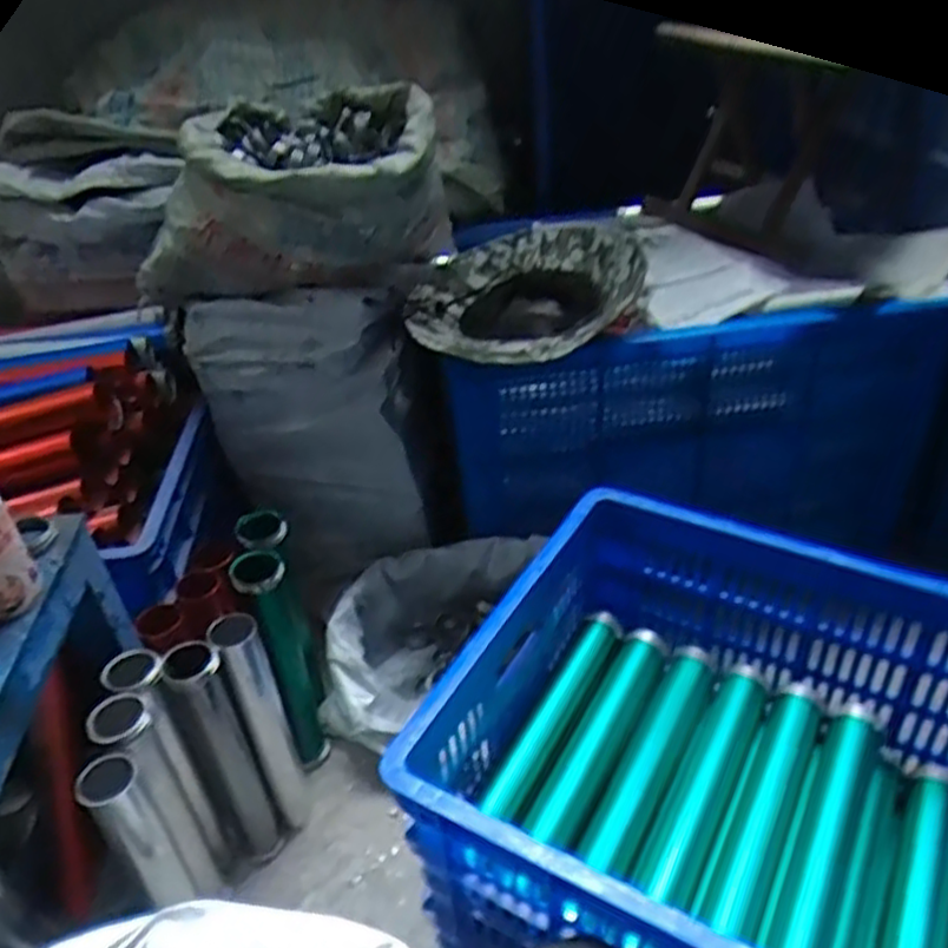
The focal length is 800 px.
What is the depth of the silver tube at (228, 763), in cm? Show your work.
Endpoints: (182, 643), (259, 860)
Physical size ≈ 27.2 cm
Size in the image = √((259 − 182)² + (860 − 643)²) = 230 px
Depth = focal length × physical size ÷ size in the image = 800 × 27.2 ÷ 230 = 94.6 cm
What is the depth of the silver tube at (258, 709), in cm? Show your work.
Endpoints: (223, 615), (308, 820)
Physical size ≈ 26.9 cm
Size in the image = √((308 − 223)² + (820 − 615)²) = 222 px
Depth = focal length × physical size ÷ size in the image = 800 × 26.9 ÷ 222 = 96.9 cm
